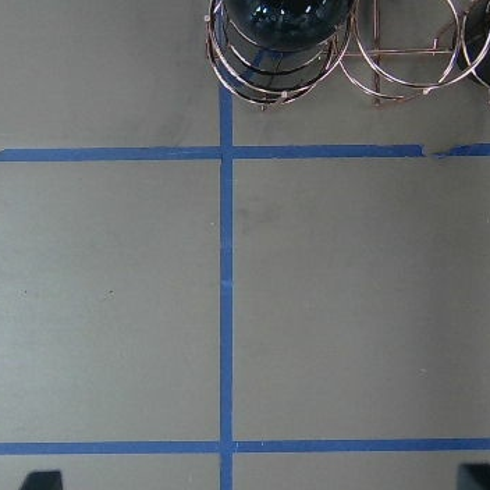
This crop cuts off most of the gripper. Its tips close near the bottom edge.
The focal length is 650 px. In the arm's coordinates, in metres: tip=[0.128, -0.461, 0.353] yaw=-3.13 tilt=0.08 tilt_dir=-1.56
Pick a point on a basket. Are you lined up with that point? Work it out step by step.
Basket: at (400, 24)
Spot straight below the gripper: (224, 300)
Error right in the picture ≈ 0.140 m
Error up in the picture ≈ 0.214 m
Picture right, in the arm's axes = (cos(yaw), sin(yaw)) = (cos(-3.13), sin(-3.13)) = (-1.000, -0.012)
Picture up, in the arm's axes = (-sin(yaw), cos(yaw)) = (0.012, -1.000)
Move = error right · picture right + error up · picture up = 0.140 · (-1.000, -0.012) + 0.214 · (0.012, -1.000) = (-0.137, -0.216) m
Goal = tip + move = (0.128, -0.461) + (-0.137, -0.216) = (-0.009, -0.677) m
Distance to move = √((-0.137)² + (-0.216)²) = 0.256 m
Lined up (within 0.02 m)? 0.256 ≥ 0.02, so no
